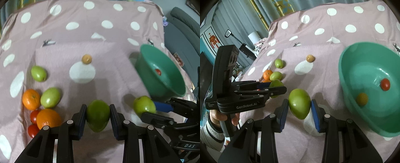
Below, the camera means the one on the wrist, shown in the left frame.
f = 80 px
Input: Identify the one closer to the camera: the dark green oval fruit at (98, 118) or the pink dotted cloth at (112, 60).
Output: The dark green oval fruit.
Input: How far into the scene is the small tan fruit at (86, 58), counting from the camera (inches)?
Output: 8.3 in.
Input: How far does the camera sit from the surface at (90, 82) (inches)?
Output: 7.7 in.
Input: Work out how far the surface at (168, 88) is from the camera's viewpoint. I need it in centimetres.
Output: 13.0 cm.
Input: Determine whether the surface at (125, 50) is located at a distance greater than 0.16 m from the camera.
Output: Yes.
